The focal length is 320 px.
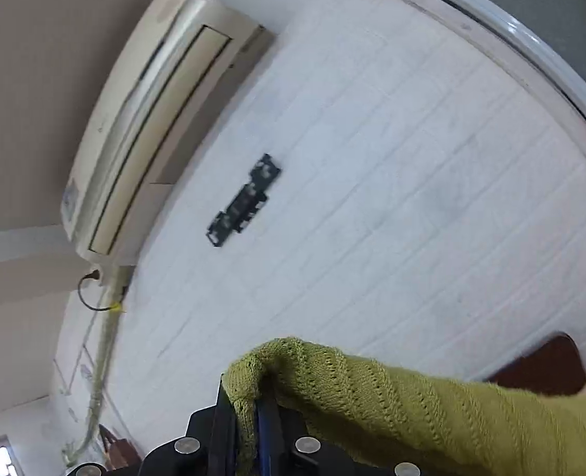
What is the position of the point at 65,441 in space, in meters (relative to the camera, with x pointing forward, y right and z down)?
(1.548, -1.647, 1.438)

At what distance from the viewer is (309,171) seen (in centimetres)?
71.4

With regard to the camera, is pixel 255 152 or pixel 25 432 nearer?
pixel 255 152

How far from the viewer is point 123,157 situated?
0.799 metres

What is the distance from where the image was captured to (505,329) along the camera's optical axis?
495mm

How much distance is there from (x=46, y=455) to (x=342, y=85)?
2874 mm

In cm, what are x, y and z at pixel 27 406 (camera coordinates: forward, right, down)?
(162.0, -209.6, 125.7)

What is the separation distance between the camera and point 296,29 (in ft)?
2.390

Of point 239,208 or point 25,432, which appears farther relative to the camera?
point 25,432

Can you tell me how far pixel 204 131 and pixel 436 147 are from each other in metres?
0.623

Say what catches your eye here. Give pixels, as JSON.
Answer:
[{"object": "air conditioner", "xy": [152, 116]}, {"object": "green knit sweater", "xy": [428, 434]}]

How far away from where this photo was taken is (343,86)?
26.43 inches

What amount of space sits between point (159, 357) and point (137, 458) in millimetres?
618

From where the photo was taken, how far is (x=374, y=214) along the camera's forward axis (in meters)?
0.642

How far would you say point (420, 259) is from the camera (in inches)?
23.44

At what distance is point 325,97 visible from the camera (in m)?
0.693

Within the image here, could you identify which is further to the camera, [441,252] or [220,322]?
[220,322]

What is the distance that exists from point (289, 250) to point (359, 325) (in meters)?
0.230
